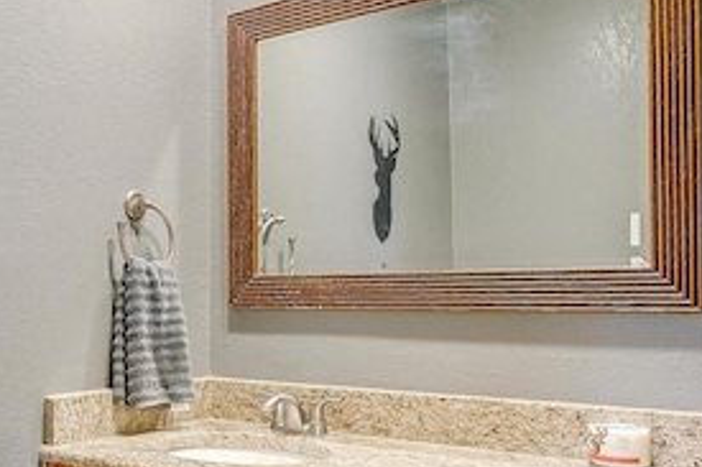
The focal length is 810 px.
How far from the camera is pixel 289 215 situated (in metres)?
2.08

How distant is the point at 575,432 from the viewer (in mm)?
1679

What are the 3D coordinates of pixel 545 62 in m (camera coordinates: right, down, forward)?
(0.38, -0.34, 1.80)

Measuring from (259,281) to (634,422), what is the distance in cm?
92

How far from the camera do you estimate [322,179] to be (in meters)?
2.06

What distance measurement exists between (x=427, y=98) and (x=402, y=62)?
11cm

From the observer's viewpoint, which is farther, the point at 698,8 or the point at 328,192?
the point at 328,192

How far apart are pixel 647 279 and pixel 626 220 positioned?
0.40 ft

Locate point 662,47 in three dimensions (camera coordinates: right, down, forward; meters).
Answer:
(0.55, -0.33, 1.67)

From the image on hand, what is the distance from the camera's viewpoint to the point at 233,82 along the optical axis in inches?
85.7

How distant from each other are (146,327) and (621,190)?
104 cm

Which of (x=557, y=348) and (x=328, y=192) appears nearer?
(x=557, y=348)

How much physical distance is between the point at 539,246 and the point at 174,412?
965 millimetres

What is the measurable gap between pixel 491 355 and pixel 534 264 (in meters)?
0.21

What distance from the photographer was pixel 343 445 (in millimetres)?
1803

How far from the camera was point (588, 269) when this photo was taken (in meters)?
1.71

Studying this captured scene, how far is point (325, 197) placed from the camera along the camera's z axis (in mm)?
2045

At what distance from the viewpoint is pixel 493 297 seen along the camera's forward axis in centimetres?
179

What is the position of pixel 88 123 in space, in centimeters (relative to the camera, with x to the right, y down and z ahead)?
(-61, -26, 185)

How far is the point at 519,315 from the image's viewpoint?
5.83 feet

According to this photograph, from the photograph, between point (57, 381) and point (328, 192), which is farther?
point (328, 192)
